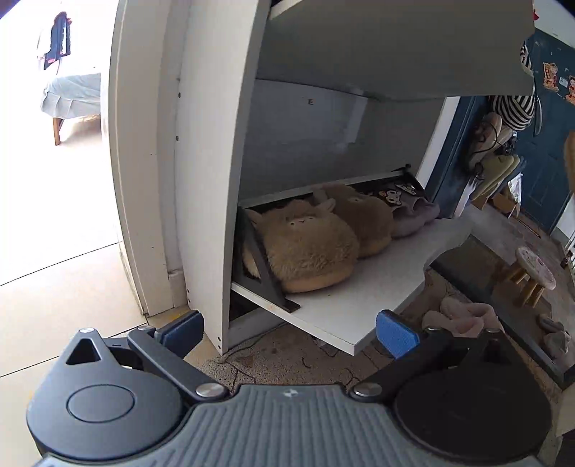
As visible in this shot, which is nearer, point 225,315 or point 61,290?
point 225,315

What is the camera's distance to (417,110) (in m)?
0.495

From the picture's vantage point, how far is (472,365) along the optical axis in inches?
2.44

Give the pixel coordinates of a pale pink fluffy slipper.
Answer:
(463, 313)

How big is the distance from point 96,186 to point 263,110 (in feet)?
2.779

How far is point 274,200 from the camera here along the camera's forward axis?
34.3cm

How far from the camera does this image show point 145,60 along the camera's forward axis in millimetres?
231

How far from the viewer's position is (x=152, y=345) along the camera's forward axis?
0.081 m

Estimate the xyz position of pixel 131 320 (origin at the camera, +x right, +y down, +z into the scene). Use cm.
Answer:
(-33.1, 15.1, 48.1)

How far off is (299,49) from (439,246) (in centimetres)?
34.7

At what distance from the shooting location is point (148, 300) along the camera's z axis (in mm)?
475

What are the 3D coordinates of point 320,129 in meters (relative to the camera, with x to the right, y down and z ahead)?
(0.061, -0.238, 0.496)

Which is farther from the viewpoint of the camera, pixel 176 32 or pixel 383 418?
pixel 176 32

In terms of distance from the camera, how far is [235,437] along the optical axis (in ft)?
0.145

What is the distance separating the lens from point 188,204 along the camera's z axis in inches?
14.13

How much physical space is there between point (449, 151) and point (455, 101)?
16.2cm

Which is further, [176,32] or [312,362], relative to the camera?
[312,362]

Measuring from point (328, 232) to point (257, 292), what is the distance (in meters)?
0.108
